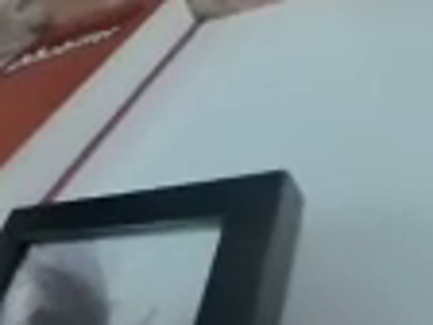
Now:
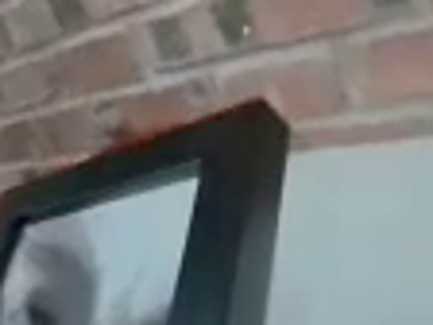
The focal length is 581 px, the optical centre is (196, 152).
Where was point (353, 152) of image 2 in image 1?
[274, 11]
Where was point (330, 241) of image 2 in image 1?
[253, 93]
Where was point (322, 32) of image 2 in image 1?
out of view
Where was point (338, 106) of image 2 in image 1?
out of view
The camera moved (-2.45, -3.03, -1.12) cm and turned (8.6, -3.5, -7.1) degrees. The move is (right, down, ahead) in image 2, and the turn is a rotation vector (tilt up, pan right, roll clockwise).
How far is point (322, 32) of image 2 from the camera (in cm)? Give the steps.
Match in image 1: out of view, so can't triangulate
Estimated depth ≈ 40.2 cm
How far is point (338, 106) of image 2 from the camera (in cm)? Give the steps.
Match in image 1: out of view, so can't triangulate
Estimated depth ≈ 42.1 cm
